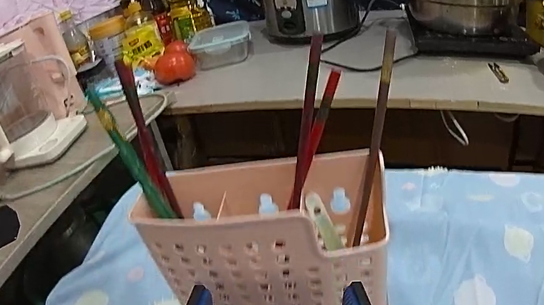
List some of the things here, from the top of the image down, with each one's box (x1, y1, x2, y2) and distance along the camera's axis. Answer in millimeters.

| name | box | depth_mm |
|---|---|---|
| clear plastic container | [89, 16, 126, 64] | 860 |
| clear plastic container | [188, 21, 252, 70] | 832 |
| wooden chopstick | [114, 58, 183, 219] | 305 |

